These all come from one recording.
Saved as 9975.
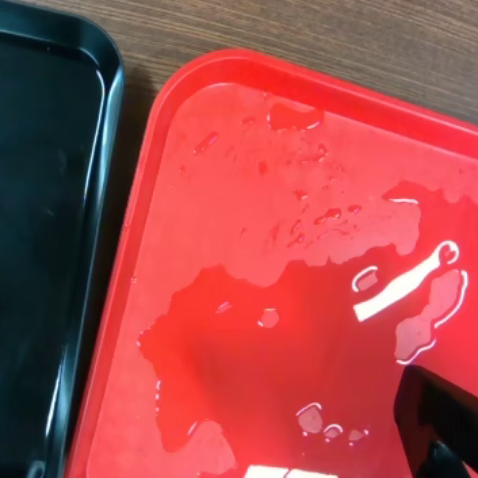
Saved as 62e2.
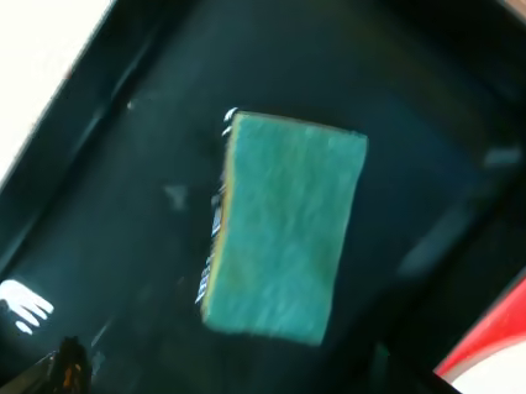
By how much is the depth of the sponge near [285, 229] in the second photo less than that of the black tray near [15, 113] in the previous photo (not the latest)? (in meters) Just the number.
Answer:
0.065
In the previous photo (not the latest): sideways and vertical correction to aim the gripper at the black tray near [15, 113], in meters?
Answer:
0.083 left / 0.029 up
